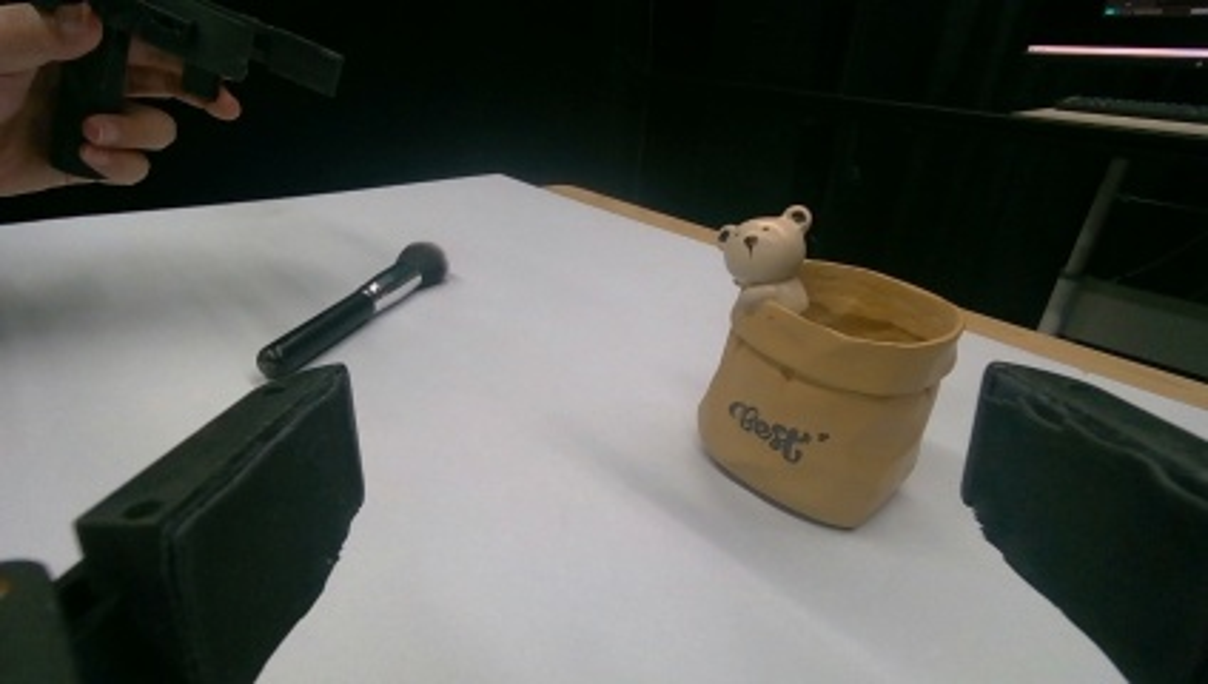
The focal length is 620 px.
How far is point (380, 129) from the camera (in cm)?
125.3
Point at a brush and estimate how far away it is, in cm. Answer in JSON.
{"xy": [349, 323], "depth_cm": 33.5}
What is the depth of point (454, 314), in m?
0.375
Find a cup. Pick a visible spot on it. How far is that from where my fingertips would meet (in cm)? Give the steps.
Where the fingertips would meet: at (651, 389), depth ≈ 11.2 cm
Cup: at (827, 408), depth ≈ 20.5 cm
Forward = object depth − fingertip depth = 20.5 − 11.2 = 9.3 cm
Right of the fingertips ≈ 6.6 cm
Down from the fingertips ≈ 1.3 cm
Total distance = √(forward² + right² + down²) = √(9.3² + 6.6² + 1.3²) = 11.5 cm
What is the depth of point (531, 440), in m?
0.265
